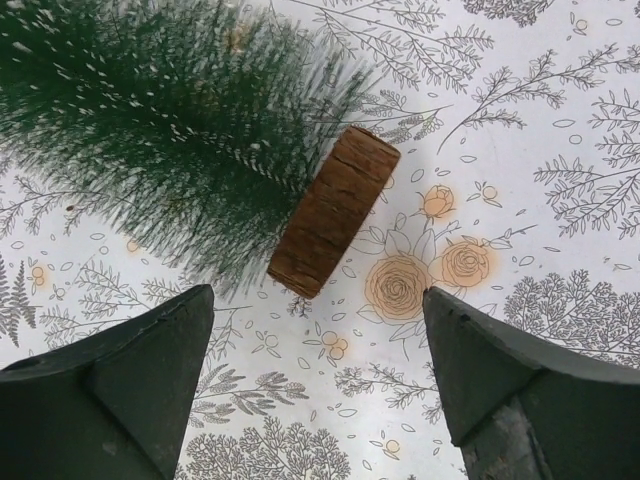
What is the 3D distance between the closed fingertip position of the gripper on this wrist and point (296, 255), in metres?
0.020

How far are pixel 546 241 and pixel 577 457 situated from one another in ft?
0.596

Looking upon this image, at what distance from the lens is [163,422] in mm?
103

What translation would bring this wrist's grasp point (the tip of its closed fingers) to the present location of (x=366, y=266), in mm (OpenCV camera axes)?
(29, -5, 87)

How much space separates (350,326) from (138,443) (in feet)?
0.521

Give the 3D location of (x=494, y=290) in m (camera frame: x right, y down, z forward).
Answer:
(0.099, 0.027, 0.223)

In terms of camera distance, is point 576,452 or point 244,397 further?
point 244,397

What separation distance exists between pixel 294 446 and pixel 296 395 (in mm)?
31

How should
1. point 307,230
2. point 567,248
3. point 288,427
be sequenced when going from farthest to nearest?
point 288,427 → point 567,248 → point 307,230

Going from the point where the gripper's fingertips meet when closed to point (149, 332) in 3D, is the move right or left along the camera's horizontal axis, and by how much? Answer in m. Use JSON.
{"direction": "left", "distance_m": 0.040}

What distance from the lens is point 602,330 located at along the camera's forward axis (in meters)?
0.211

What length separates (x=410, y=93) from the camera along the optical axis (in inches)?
9.37

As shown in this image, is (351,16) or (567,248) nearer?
(567,248)

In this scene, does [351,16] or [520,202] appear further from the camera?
[351,16]

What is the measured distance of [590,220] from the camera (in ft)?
0.708

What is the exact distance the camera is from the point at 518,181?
0.224 metres

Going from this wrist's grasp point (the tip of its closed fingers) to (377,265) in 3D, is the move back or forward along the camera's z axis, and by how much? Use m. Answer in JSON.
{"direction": "forward", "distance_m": 0.086}

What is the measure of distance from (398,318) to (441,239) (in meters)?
0.053

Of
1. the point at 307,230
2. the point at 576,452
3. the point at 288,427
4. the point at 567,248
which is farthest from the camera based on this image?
the point at 288,427

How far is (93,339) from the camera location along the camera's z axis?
8.9 cm

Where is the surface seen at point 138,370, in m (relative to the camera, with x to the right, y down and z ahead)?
(-0.042, 0.029, 0.089)

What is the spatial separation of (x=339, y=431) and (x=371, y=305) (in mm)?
78

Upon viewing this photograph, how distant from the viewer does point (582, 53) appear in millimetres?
222

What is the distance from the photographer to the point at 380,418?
0.230m

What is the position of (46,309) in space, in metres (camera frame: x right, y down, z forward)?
(-0.196, 0.047, 0.275)

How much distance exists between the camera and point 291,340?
24.2 cm
